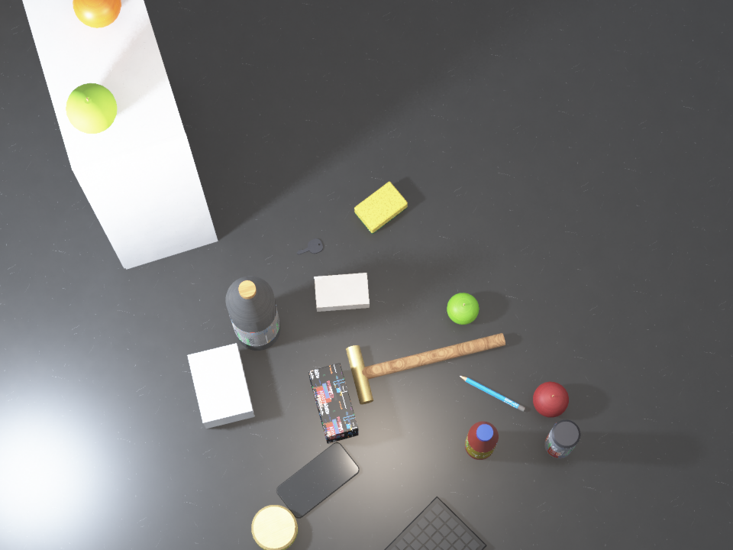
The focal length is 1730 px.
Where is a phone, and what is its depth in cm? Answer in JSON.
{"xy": [318, 480], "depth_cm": 325.0}
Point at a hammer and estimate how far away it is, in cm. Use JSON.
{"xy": [411, 361], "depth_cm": 329.0}
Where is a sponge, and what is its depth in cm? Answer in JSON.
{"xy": [380, 208], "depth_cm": 336.0}
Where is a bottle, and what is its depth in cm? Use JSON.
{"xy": [481, 440], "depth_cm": 313.5}
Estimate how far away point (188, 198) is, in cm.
307.9
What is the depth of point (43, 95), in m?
3.453
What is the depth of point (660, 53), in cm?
347.8
